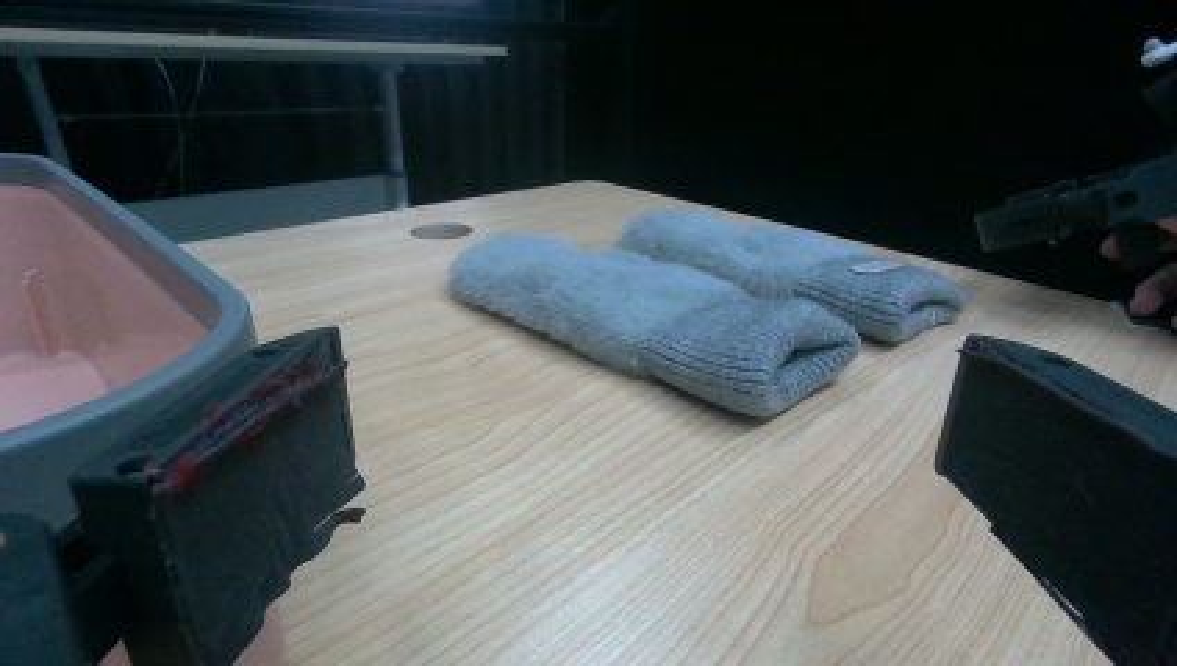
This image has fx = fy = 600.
Prompt: Looking at this picture, how long is the grey mitten at pixel (659, 320)?
Response: about 8.2 in

Prompt: Can you tell how far the grey mitten at pixel (659, 320) is from the camera?
Response: about 10.8 in

Prompt: Q: distance between the knitted cuff at pixel (750, 353) and the grey mitten at pixel (659, 320)?
Response: about 2.1 in

Prompt: how far away is the knitted cuff at pixel (750, 353) from the camera in this shot
Response: about 9.3 in

